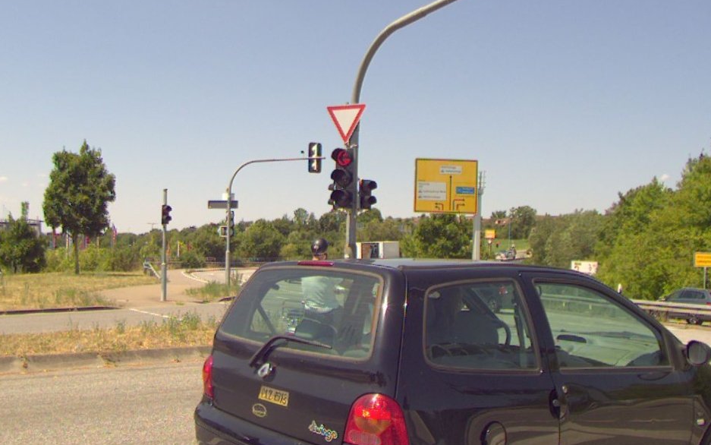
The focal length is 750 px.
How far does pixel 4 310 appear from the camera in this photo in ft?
50.3

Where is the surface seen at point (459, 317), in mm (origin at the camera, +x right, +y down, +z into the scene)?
(506, 465, 3874)

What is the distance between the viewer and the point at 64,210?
42114 mm

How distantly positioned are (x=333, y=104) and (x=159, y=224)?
31.6ft

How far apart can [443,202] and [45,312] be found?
1523 inches

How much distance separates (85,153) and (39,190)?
3.55 metres

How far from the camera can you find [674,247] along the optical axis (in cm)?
4710

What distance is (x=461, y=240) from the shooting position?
64895 mm

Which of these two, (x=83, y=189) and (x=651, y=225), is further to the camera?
(x=651, y=225)

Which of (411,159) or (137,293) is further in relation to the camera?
(411,159)

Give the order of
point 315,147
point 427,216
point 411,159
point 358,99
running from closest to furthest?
point 358,99 < point 315,147 < point 411,159 < point 427,216

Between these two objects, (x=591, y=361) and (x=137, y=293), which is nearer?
(x=591, y=361)

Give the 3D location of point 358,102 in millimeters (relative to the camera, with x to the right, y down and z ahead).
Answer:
(7, -2254, 14878)

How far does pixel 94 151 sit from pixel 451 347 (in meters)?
44.7

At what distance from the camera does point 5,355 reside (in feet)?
25.5

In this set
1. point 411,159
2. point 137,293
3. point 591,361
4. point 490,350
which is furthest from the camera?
point 411,159

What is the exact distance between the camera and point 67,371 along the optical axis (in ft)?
25.2

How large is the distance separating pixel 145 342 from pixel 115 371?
149 centimetres

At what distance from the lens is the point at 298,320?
3.79 metres

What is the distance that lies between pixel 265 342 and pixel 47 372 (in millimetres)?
5157

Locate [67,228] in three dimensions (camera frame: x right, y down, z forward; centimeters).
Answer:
(-1763, 30, 4380)

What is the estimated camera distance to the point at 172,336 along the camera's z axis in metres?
10.0

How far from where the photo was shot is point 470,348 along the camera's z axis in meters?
3.99
